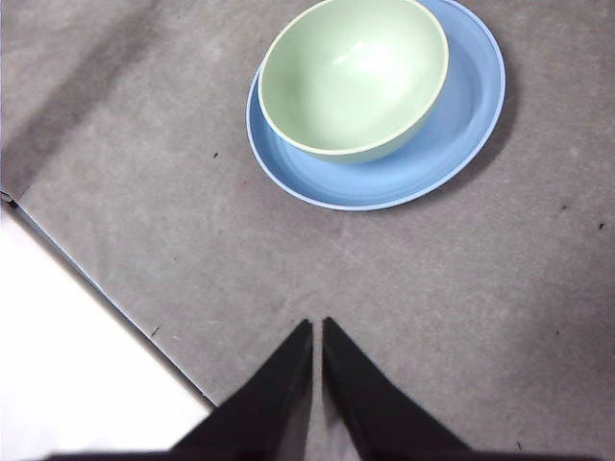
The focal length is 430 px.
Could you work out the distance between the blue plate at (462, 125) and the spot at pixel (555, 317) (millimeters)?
Roughly 148 millimeters in a straight line.
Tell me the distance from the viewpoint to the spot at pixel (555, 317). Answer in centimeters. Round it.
Roughly 27 centimeters from the viewpoint.
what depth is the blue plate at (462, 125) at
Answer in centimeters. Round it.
It's roughly 32 centimeters from the lens.
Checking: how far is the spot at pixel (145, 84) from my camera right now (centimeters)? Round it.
44 centimeters or so.
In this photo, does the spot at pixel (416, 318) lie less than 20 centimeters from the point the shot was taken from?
Nope.
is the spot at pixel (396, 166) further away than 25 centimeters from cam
Yep.
